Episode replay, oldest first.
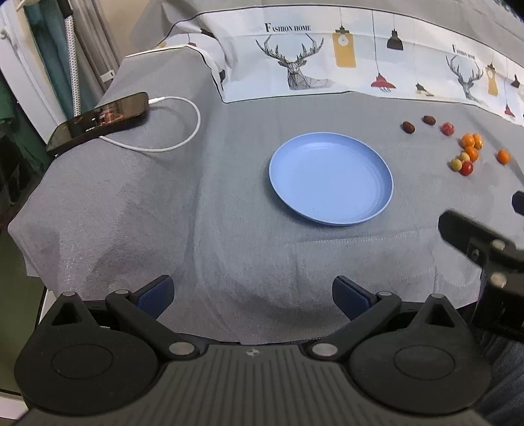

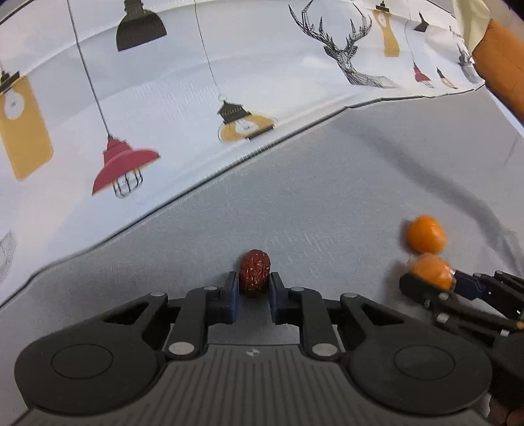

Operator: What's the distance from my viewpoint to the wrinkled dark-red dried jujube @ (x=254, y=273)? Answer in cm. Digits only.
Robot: 14.7
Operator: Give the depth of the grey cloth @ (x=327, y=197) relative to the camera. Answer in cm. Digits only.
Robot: 20.7
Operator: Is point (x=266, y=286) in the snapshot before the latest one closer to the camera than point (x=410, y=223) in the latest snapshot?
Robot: No
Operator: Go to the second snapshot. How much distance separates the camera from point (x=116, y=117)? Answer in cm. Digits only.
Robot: 21.5
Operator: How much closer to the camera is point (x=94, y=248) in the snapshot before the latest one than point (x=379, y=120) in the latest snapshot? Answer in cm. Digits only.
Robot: 6.6
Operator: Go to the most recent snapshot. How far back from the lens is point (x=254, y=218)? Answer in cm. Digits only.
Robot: 19.5
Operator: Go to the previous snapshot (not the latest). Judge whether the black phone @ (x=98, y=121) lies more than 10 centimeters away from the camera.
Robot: Yes
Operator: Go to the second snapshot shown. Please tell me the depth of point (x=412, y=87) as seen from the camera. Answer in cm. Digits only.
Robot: 35.1
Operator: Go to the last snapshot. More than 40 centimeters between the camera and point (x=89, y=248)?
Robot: No
